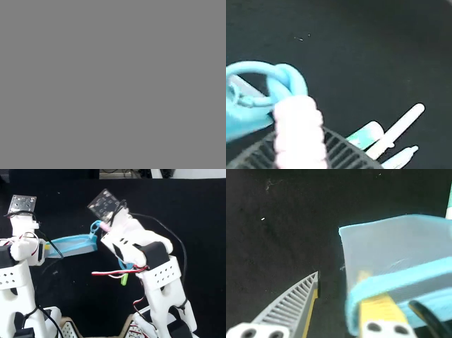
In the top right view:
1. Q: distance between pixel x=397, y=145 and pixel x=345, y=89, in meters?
Straight line: 0.085 m.
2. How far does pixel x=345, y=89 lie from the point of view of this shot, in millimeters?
Its depth is about 352 mm.
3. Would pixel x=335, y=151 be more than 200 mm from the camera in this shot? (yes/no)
No.
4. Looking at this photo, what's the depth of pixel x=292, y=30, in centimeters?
It's roughly 35.6 cm from the lens.
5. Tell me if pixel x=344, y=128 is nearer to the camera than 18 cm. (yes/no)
No.
